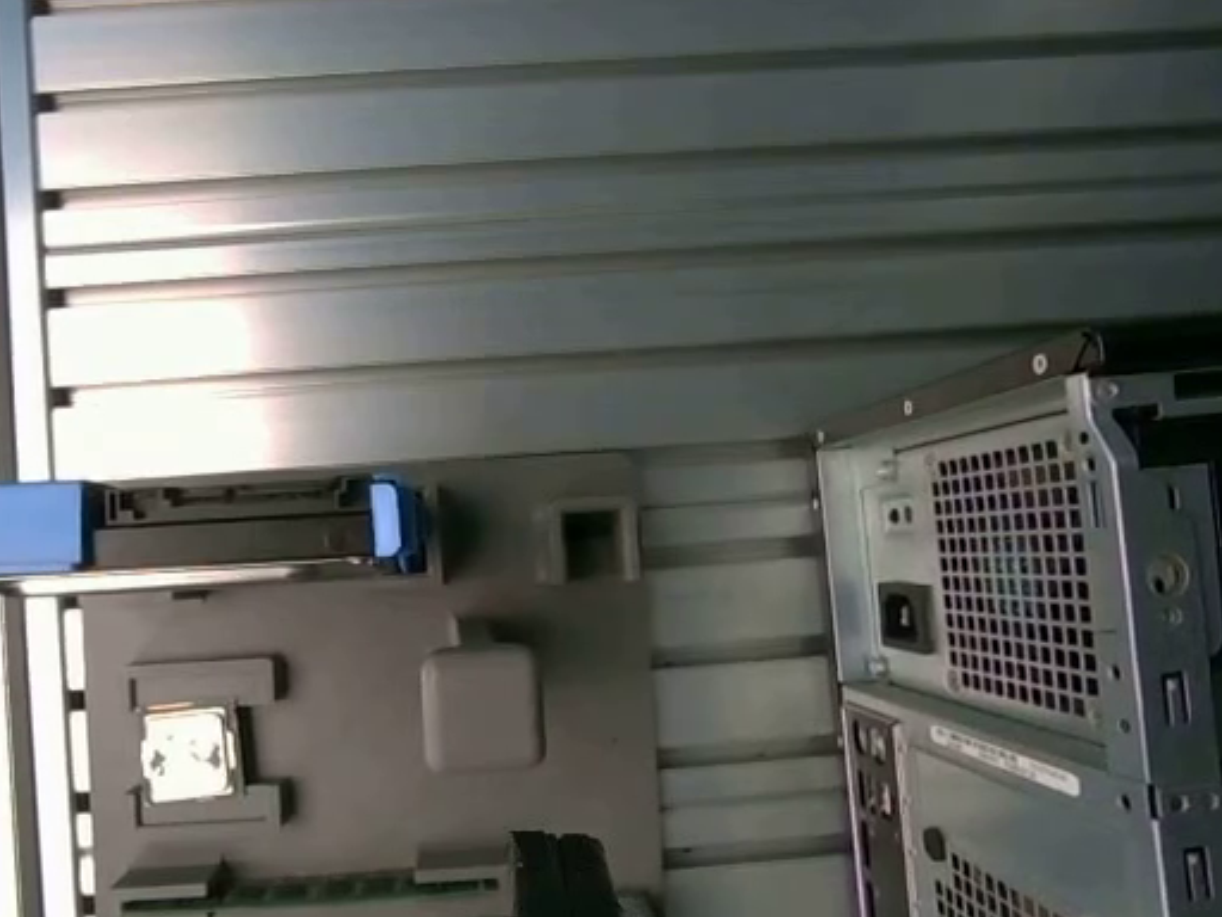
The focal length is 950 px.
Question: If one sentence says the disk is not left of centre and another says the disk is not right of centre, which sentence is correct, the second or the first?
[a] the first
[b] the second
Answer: [b] the second

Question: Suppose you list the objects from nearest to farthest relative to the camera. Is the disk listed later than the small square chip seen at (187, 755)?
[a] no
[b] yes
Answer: [a] no

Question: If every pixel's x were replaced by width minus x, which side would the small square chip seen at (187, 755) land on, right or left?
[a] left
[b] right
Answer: [b] right

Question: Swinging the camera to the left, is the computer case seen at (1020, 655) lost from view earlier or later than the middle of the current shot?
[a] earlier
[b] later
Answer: [a] earlier

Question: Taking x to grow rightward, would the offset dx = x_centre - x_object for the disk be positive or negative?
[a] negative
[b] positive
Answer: [b] positive

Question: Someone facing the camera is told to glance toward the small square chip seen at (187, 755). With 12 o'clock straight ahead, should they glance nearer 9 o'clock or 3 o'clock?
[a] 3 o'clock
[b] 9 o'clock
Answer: [a] 3 o'clock

